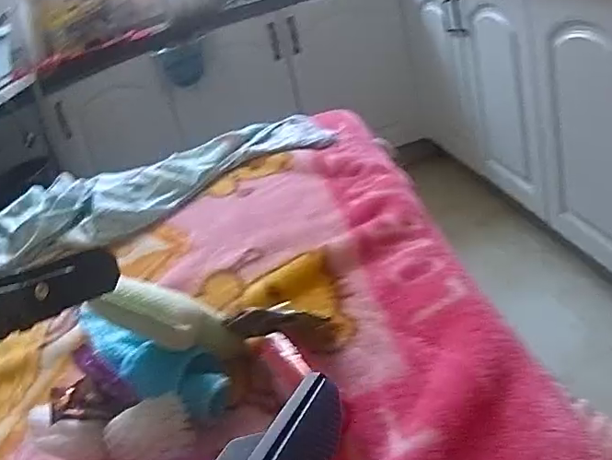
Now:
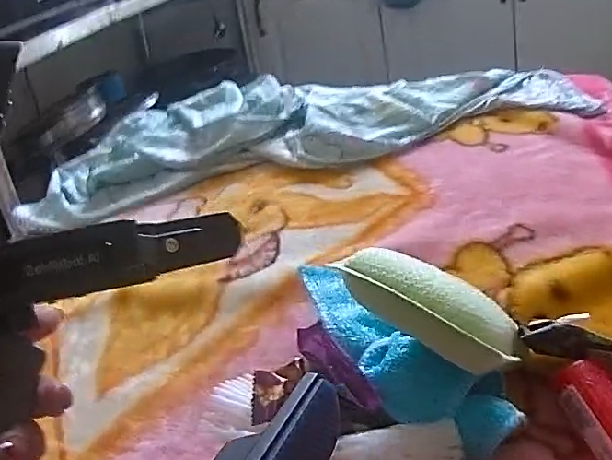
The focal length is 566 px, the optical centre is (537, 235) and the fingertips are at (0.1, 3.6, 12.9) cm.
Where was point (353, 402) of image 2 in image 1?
[117, 397]
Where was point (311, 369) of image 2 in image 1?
[88, 381]
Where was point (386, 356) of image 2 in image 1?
[133, 359]
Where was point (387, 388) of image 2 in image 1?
[138, 382]
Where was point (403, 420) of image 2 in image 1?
[143, 399]
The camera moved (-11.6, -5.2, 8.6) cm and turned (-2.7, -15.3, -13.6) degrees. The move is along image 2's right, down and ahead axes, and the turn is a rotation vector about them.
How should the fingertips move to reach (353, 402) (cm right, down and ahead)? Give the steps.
Match in image 1: (117, 397)
Lens distortion: large, but it mostly cancels out here
Without the rotation = (117, 397) rotated by (2.7, 15.3, 13.6) degrees = (300, 277)
Shift in y = 277 - 402 = -125 px
Pixels from centre = 277 - 235 = 42 px
Depth = (focal length * move down - pixels from centre * move ahead) / shift = (566 * (-5.2) - 42 * 8.6) / (-125) = (-2943.2 - 361.2) / (-125) = -3304.4 / (-125) = 26.4 cm
Right of the camera ≈ -9.2 cm
Down from the camera ≈ 8.3 cm
From the fingertips = (right, down, depth) - fingertips = (-9.2, 8.3, 26.4) - (0.1, 3.6, 12.9) = (-9.3, 4.7, 13.5) cm
Between the fingers? no
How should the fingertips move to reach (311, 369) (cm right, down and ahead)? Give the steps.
Match in image 1: (88, 381)
Lens distortion: large, but it mostly cancels out here
Without the rotation = (88, 381) rotated by (2.7, 15.3, 13.6) degrees = (282, 257)
Shift in y = 257 - 369 = -112 px
Pixels from centre = 257 - 235 = 22 px
Depth = (focal length * move down - pixels from centre * move ahead) / shift = (566 * (-5.2) - 22 * 8.6) / (-112) = (-2943.2 - 189.2) / (-112) = -3132.4 / (-112) = 28.0 cm
Right of the camera ≈ -12.1 cm
Down from the camera ≈ 7.1 cm
From the fingertips = (right, down, depth) - fingertips = (-12.1, 7.1, 28.0) - (0.1, 3.6, 12.9) = (-12.2, 3.5, 15.1) cm
Between the fingers? no
